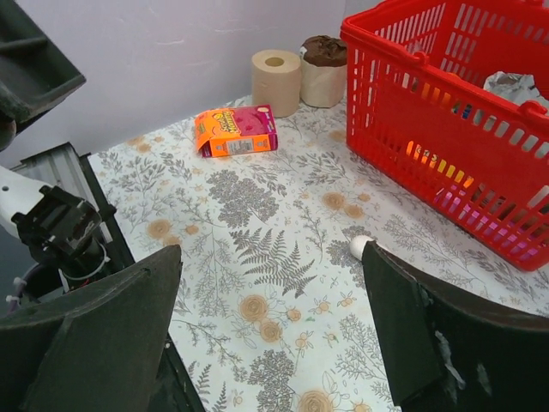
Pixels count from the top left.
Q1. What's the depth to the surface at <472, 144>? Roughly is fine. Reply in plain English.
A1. In camera coordinates, the surface at <472, 144> has a depth of 18 in.

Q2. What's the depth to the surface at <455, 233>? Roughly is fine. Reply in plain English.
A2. In camera coordinates, the surface at <455, 233> has a depth of 22 in.

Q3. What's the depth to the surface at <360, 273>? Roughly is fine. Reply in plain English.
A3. In camera coordinates, the surface at <360, 273> has a depth of 20 in.

